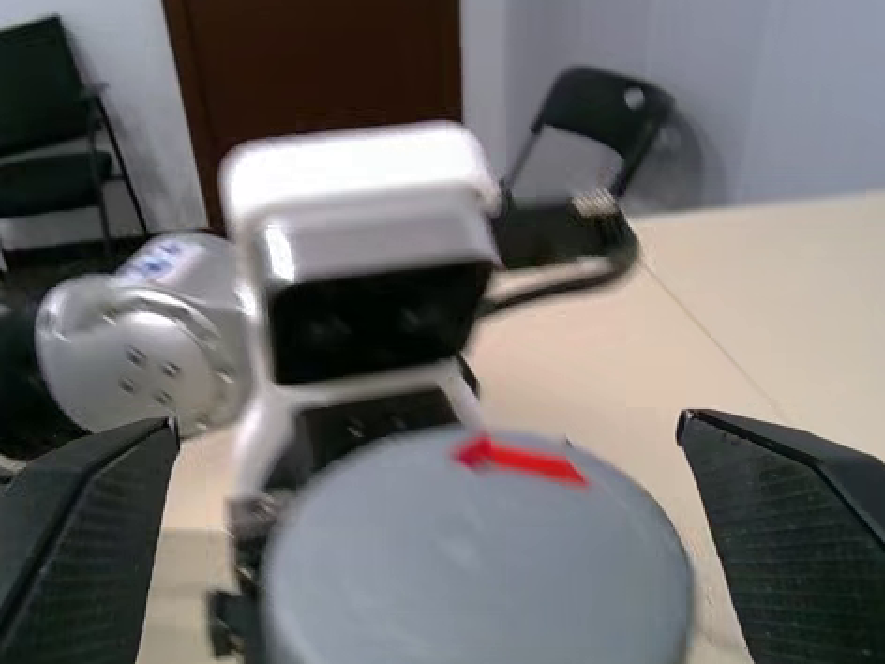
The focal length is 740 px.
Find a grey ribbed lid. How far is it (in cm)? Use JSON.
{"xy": [480, 625], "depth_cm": 7.3}
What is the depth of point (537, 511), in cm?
8.6
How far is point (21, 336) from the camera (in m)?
0.246
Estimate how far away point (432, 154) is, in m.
0.133
